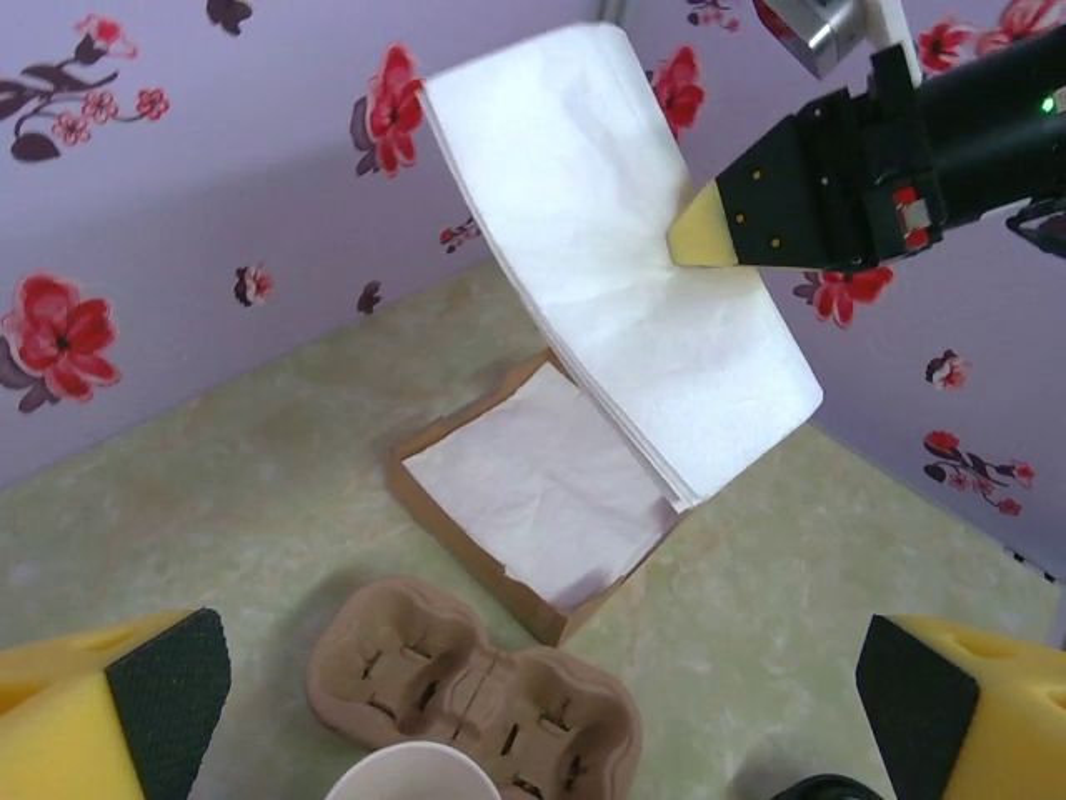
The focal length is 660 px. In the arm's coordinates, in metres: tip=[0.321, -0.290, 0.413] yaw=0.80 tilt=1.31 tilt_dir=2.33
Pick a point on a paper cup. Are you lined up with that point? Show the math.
Paper cup: pixel (412, 770)
Spot straight below the gripper: below the picture
Error right in the picture ~ -0.021 m
Error up in the picture ~ 0.051 m
Picture right, in the arm's axes = (cos(yaw), sin(yaw)) = (cos(0.80), sin(0.80)) = (0.697, 0.717)
Picture up, in the arm's axes = (-sin(yaw), cos(yaw)) = (-0.717, 0.697)
Move = error right * picture right + error up * picture up = -0.021 * (0.697, 0.717) + 0.051 * (-0.717, 0.697) = (-0.051, 0.020) m
Goal = tip + move = (0.321, -0.290) + (-0.051, 0.020) = (0.270, -0.270) m
Distance to move = sqrt((-0.051)**2 + 0.020**2) = 0.055 m
Lined up (within 0.02 m)? 0.055 >= 0.02, so no
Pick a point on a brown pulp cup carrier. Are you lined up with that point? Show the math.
Brown pulp cup carrier: pixel (405, 667)
Spot straight below the gripper: below the picture
Error right in the picture ~ -0.039 m
Error up in the picture ~ 0.148 m
Picture right, in the arm's axes = (cos(yaw), sin(yaw)) = (cos(0.80), sin(0.80)) = (0.697, 0.717)
Picture up, in the arm's axes = (-sin(yaw), cos(yaw)) = (-0.717, 0.697)
Move = error right * picture right + error up * picture up = -0.039 * (0.697, 0.717) + 0.148 * (-0.717, 0.697) = (-0.133, 0.075) m
Goal = tip + move = (0.321, -0.290) + (-0.133, 0.075) = (0.188, -0.215) m
Distance to move = sqrt((-0.133)**2 + 0.075**2) = 0.153 m
Lined up (within 0.02 m)? 0.153 >= 0.02, so no
